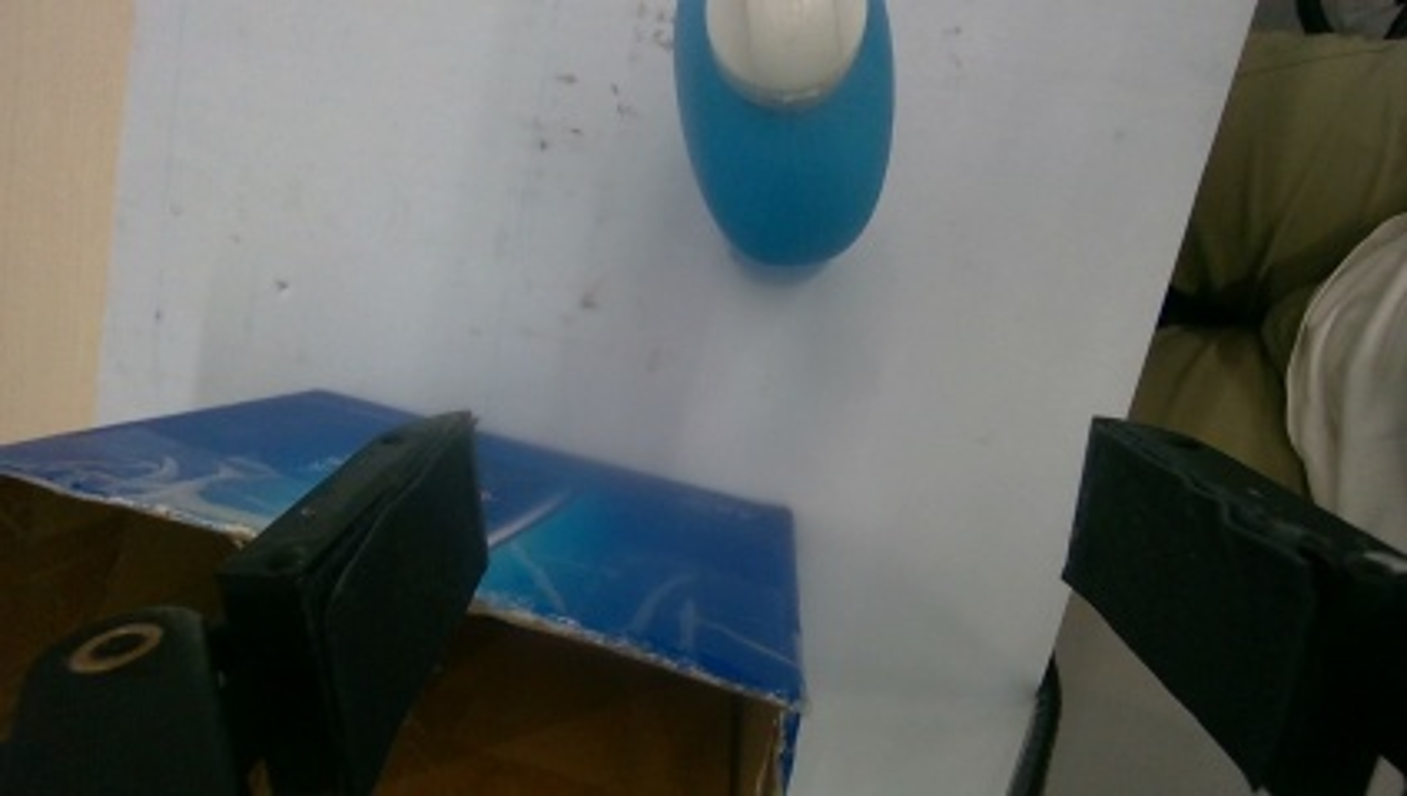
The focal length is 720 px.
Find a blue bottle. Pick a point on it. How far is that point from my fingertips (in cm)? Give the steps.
Where the fingertips would meet: pixel (765, 446), depth ≈ 11.4 cm
Blue bottle: pixel (784, 61), depth ≈ 14.4 cm
Ahead = object depth - fingertip depth = 14.4 - 11.4 = 3.0 cm
Right of the fingertips ≈ 0.7 cm
Down from the fingertips ≈ -7.5 cm
Total distance = sqrt(ahead^2 + right^2 + down^2) = sqrt(3.0^2 + 0.7^2 + (-7.5)^2) = 8.1 cm
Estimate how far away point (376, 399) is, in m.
0.359
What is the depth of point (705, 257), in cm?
33.7
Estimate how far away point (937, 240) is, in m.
0.328
